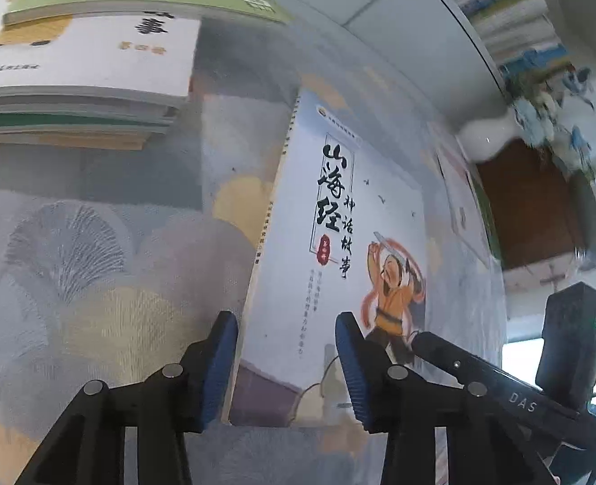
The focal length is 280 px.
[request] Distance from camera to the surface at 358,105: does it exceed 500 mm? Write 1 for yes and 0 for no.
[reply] 0
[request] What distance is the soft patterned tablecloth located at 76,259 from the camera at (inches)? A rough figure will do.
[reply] 3
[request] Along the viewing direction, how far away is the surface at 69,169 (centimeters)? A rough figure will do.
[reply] 9
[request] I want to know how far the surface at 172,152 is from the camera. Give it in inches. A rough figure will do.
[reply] 5
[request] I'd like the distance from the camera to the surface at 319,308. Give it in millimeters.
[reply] 152
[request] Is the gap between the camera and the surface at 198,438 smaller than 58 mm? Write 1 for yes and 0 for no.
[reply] 0
